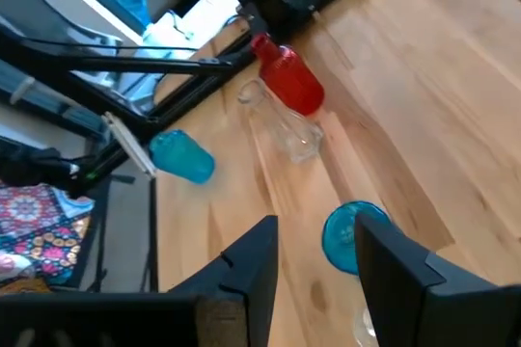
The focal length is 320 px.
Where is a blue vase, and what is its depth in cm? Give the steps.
Position in the image: (179, 157)
Edges: (151, 142), (214, 167)
Apparent size = √((214 - 151)² + (167 - 142)²) = 68 px
Real size ≈ 10.4 cm
Distance = focal length · real size / apparent size = 320 · 10.4 / 68 = 48.9 cm
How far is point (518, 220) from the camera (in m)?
0.279
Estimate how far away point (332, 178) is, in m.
0.400
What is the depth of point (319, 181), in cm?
40.9
